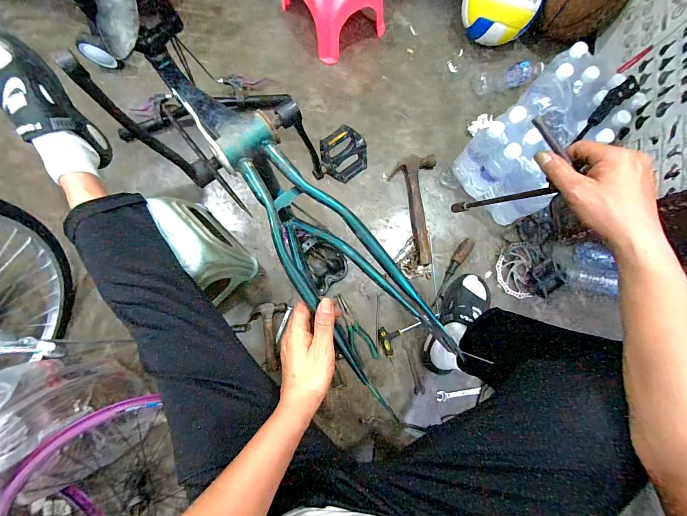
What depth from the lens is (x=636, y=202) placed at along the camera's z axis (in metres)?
0.306

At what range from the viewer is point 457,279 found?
2.686ft

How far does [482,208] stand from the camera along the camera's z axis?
87.2cm

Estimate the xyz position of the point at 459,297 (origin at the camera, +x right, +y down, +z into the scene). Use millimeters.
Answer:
(305, 103, 798)

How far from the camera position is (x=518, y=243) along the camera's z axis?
0.857 metres

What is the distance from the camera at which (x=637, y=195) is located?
0.306m

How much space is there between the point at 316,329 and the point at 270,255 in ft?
1.759

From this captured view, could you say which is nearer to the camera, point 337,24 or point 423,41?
point 337,24

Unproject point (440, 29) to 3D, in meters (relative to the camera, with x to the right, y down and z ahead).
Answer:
(0.309, -0.727, 0.964)

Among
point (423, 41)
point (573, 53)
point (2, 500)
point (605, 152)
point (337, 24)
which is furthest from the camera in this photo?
point (423, 41)

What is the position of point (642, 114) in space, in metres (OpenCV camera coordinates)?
(0.702, -0.335, 0.709)

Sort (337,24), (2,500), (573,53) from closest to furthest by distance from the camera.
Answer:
(2,500) < (573,53) < (337,24)

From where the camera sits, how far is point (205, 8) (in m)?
0.988

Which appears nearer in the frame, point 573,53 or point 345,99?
point 573,53

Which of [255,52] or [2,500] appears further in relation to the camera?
[255,52]

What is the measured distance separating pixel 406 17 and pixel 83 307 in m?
1.291

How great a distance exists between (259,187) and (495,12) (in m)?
0.872

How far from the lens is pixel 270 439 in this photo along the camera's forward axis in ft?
1.080

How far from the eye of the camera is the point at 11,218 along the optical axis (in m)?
0.636

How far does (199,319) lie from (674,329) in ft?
2.094

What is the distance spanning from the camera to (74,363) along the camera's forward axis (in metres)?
0.666

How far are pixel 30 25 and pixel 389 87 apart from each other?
4.088 ft

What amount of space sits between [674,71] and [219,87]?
1.113m
